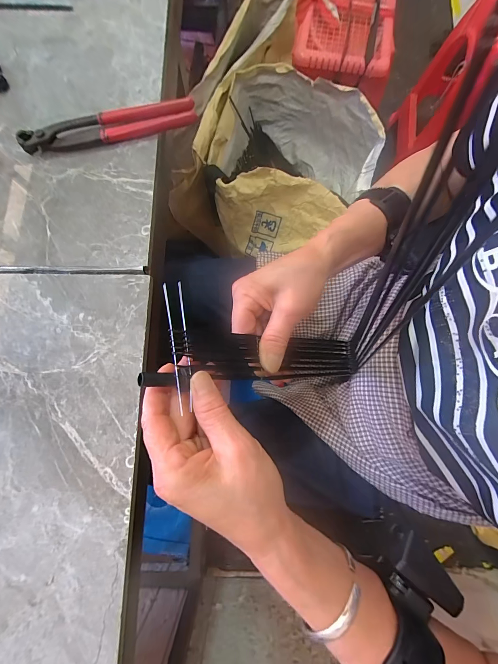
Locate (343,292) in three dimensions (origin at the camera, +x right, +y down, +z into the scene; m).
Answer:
(0.142, -0.059, 0.431)

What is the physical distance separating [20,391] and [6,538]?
13.1 centimetres

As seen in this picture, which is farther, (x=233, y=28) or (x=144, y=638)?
(x=144, y=638)

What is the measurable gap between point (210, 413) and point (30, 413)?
0.688 ft

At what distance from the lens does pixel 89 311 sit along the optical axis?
11.97 inches

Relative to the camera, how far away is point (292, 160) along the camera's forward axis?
706 mm

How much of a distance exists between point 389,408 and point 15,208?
0.489m

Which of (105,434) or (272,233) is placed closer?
(105,434)

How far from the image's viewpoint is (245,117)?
0.646 metres

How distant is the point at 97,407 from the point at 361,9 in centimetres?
106.8

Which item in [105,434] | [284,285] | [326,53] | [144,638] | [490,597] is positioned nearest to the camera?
[284,285]

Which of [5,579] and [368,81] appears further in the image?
[368,81]

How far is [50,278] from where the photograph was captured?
1.024ft

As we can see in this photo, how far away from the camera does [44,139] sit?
0.325 metres

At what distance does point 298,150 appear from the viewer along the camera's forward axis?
2.252ft

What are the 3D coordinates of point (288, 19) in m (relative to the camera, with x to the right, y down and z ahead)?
(0.077, -0.616, 0.566)

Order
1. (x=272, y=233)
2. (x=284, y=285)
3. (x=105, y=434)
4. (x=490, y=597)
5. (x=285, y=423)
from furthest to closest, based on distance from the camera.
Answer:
(x=490, y=597)
(x=272, y=233)
(x=285, y=423)
(x=105, y=434)
(x=284, y=285)

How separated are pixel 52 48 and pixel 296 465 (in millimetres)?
629

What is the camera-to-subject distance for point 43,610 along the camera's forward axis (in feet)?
0.819

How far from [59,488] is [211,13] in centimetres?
165.1

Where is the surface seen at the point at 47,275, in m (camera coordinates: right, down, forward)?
(-0.219, -0.061, 0.312)

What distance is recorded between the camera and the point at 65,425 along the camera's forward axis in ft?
0.921

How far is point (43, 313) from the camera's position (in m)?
0.303
